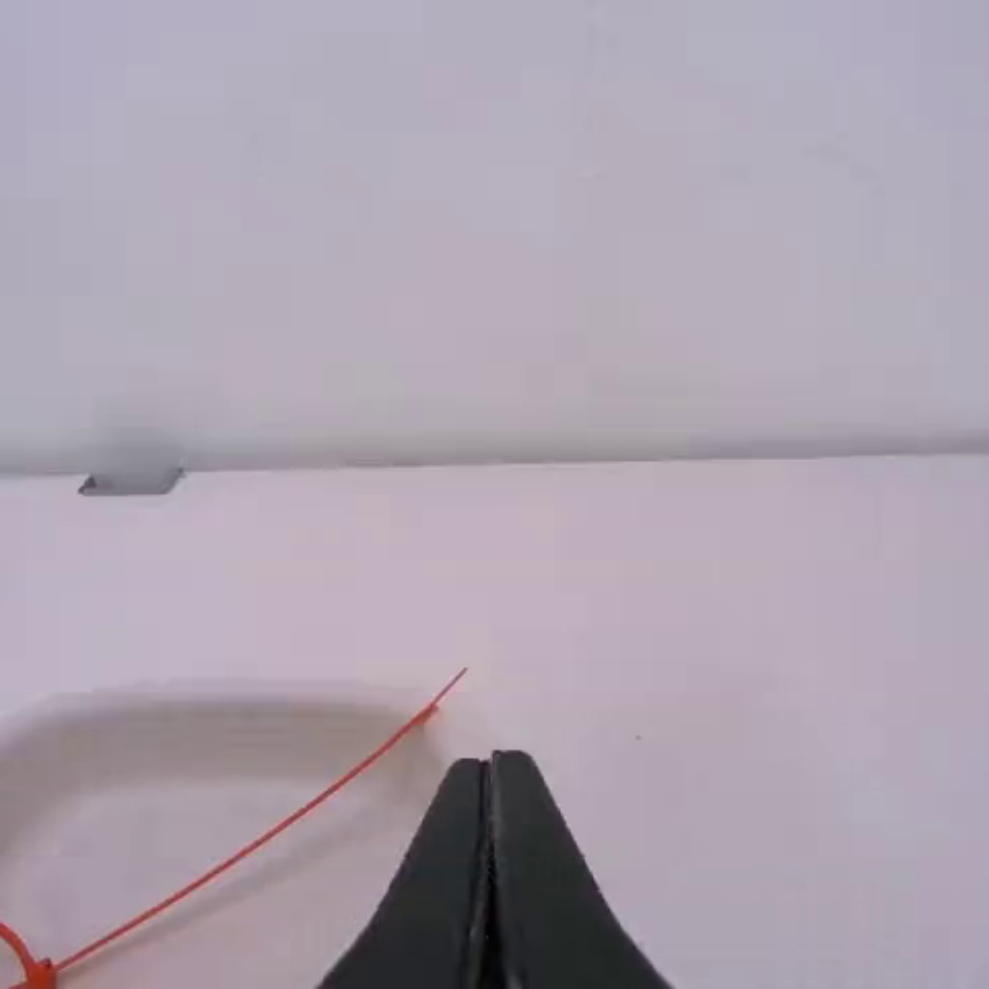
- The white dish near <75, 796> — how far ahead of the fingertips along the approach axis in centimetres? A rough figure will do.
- about 17 cm
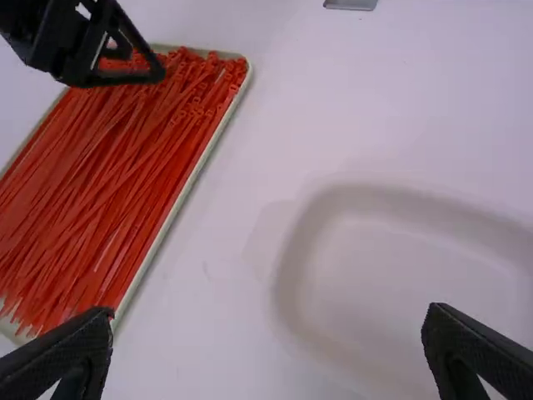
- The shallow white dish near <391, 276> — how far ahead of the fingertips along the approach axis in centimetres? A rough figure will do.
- about 13 cm
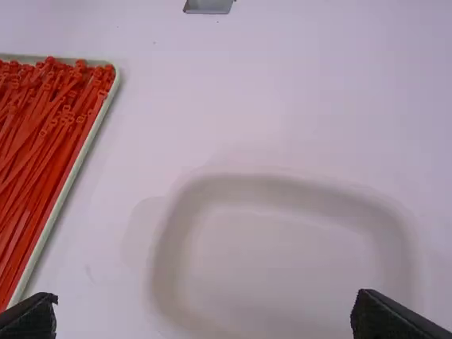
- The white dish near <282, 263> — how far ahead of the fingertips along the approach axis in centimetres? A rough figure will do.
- about 14 cm
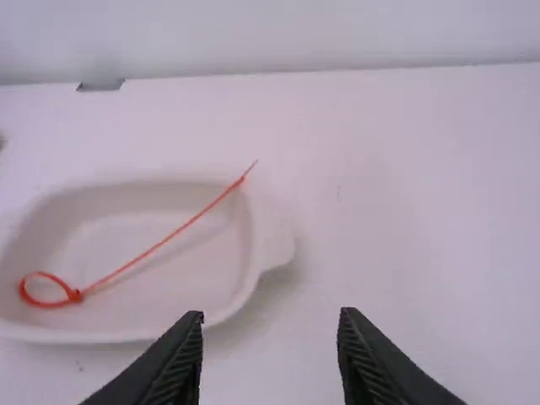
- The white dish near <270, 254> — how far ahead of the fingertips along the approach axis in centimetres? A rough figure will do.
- about 13 cm
